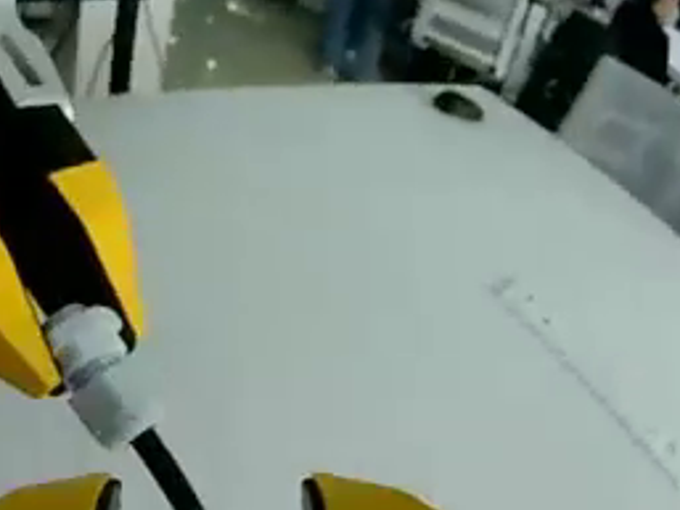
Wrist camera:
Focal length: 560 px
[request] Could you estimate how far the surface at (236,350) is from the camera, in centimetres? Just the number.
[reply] 40.3
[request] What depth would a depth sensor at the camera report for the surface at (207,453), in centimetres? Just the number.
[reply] 32.8
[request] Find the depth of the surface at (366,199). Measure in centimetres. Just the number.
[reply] 63.5
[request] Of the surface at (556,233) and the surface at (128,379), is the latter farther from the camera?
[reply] no
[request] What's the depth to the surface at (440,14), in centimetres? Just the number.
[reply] 256.6
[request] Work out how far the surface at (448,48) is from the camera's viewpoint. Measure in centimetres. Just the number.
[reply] 260.8
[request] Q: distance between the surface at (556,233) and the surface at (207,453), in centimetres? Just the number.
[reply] 59.0
